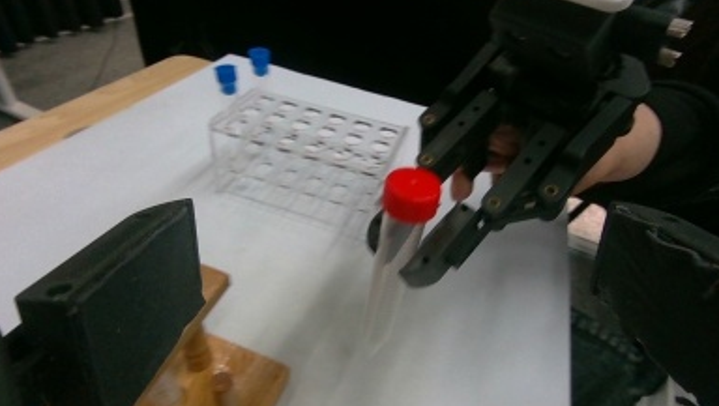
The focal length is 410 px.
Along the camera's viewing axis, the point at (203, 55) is 137.7 cm out.
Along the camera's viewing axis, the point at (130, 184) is 37.1 cm out.
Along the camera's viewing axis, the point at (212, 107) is 49.3 cm out.
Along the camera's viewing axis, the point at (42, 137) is 44.2 cm out.
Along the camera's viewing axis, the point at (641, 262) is 7.3 cm out.
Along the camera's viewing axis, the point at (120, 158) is 39.9 cm out.
